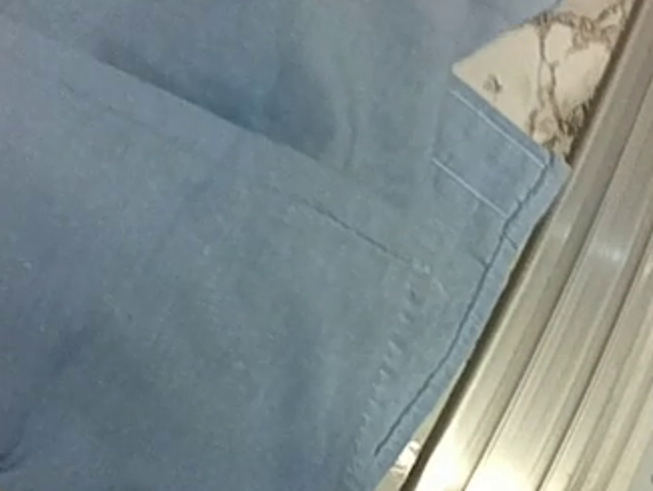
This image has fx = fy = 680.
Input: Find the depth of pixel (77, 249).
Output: 5.7 in.
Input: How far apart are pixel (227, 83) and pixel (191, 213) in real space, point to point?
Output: I get 1.3 in.
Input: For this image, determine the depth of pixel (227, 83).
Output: Roughly 6.3 in.
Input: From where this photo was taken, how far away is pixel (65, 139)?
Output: 5.6 in.
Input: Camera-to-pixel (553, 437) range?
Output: 8.0 in from the camera.
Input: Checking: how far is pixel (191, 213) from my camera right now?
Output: It's about 6.1 in away.
